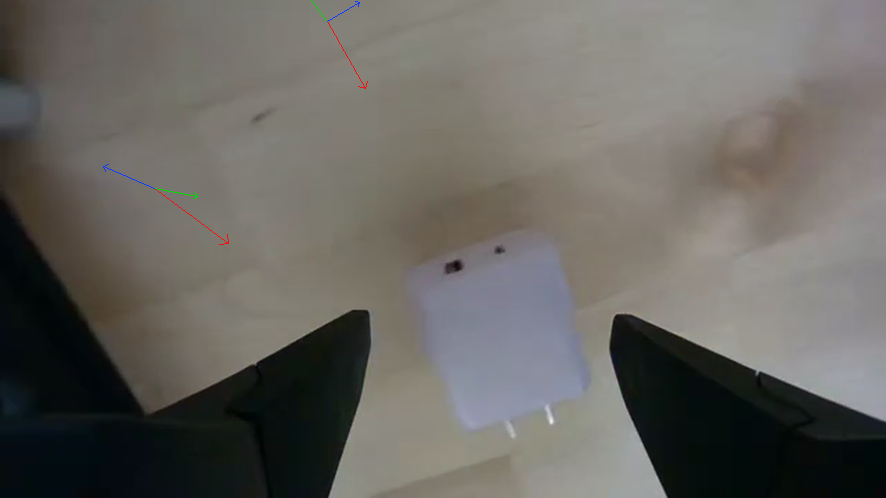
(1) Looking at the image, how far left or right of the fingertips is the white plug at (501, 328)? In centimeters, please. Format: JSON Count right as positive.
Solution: {"right_cm": 0.4}
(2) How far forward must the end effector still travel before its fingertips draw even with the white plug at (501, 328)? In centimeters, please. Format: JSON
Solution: {"estimate_cm": 0.8}
